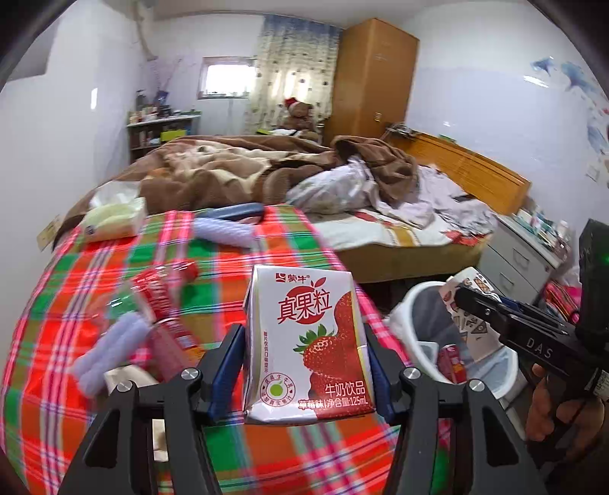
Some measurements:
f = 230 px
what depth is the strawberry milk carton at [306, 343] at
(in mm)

91mm

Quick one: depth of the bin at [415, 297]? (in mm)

342mm

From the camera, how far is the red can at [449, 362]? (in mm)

340mm

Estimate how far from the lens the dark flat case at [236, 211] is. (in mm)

435mm

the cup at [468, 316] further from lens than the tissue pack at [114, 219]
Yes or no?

no

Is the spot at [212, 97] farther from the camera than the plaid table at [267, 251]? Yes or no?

yes

